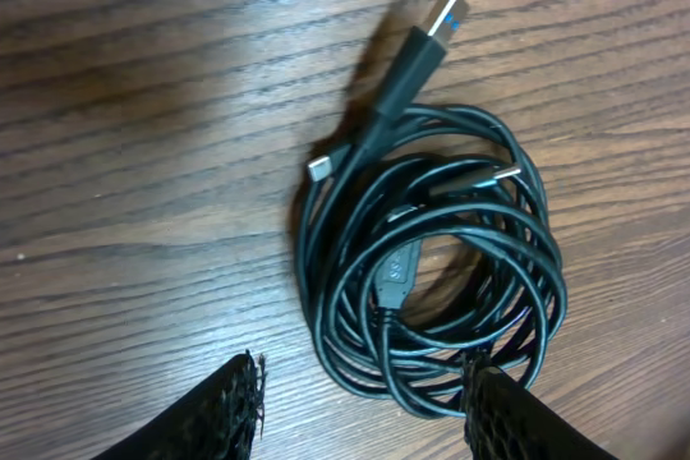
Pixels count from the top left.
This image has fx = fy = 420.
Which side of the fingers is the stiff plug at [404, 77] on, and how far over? 1.1 centimetres to the right
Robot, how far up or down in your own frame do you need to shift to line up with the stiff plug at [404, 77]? 5.9 centimetres up
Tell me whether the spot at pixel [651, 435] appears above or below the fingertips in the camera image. below
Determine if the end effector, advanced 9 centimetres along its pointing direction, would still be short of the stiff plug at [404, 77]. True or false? false
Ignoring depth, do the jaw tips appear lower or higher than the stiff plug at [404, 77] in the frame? lower
